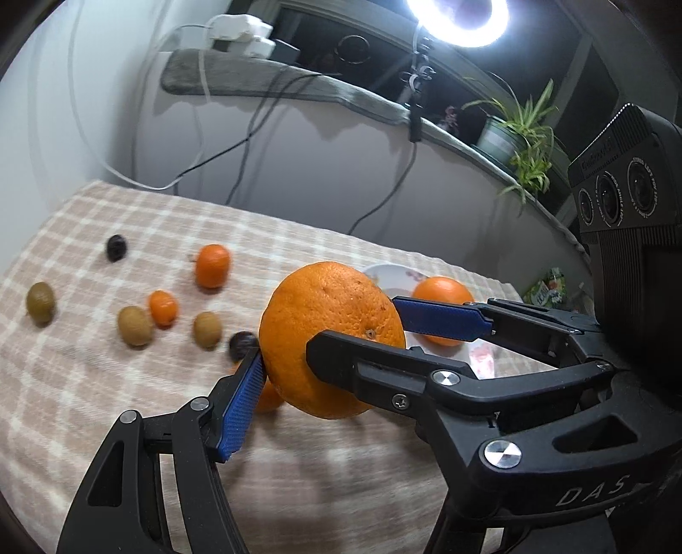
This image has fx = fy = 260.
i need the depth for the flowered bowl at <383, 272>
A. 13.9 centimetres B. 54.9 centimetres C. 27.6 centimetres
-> C
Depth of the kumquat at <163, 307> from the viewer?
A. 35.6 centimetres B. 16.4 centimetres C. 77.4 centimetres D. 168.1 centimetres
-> B
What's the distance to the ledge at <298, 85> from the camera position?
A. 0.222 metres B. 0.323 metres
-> B
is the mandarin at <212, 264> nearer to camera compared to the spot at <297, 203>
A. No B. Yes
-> B
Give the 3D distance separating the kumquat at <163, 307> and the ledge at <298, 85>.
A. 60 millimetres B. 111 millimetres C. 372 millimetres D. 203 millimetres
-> C
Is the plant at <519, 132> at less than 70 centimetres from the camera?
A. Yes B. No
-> A
